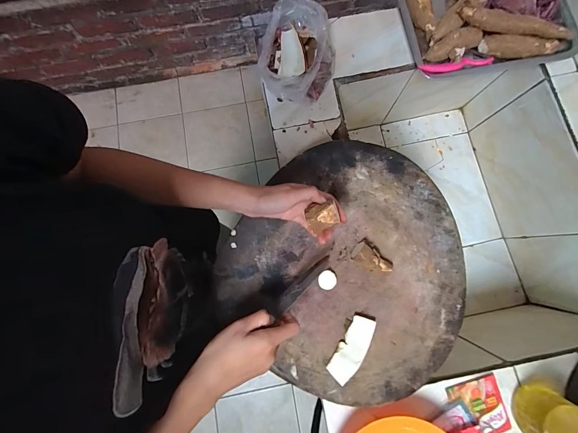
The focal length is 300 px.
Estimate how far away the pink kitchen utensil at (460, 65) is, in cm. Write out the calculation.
Edges: (420, 71), (494, 58)
Actual size: about 13.2 cm
Size in the image = sqrt((494 - 420)^2 + (71 - 58)^2) = 75 px
Distance = focal length * actual size / size in the image = 300 * 13.2 / 75 = 52.8 cm
